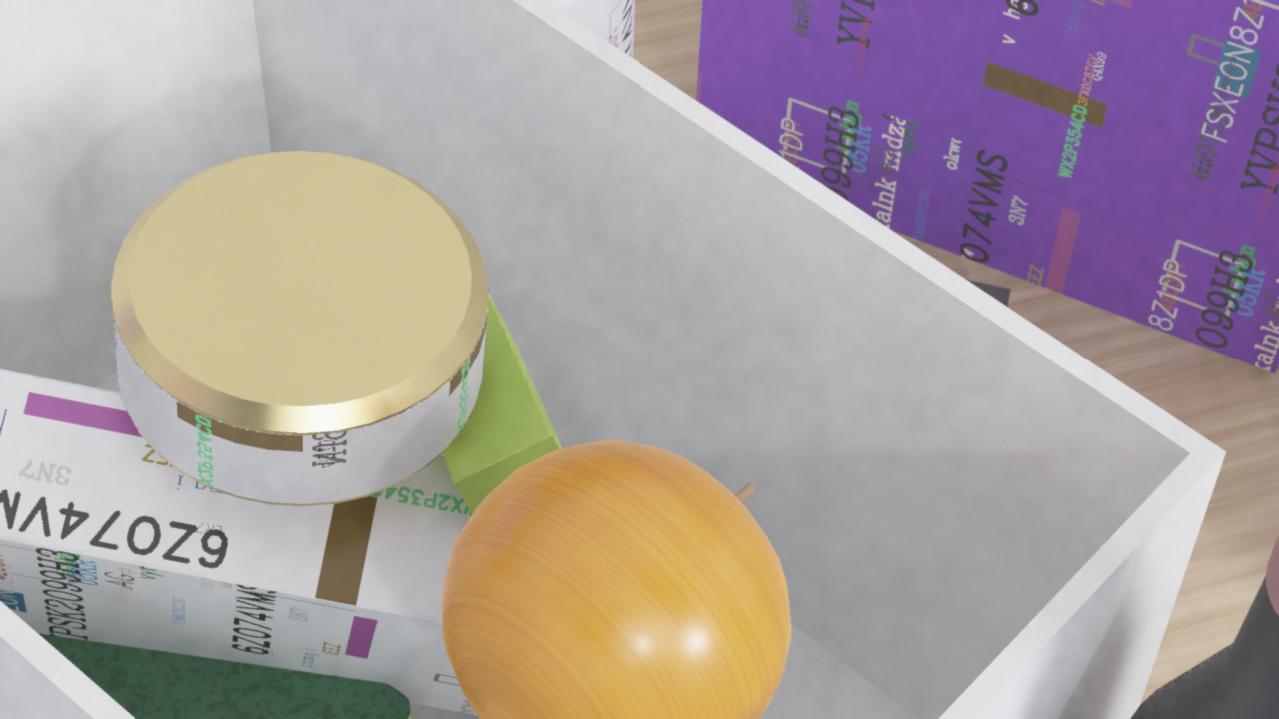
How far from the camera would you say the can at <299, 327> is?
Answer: 604 millimeters
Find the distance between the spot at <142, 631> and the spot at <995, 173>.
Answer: 278 millimeters
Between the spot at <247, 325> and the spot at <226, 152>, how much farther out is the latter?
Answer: 156 millimeters
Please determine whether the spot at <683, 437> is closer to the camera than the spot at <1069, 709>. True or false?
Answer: false
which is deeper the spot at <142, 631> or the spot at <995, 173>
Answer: the spot at <995, 173>
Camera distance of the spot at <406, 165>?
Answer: 725 millimeters
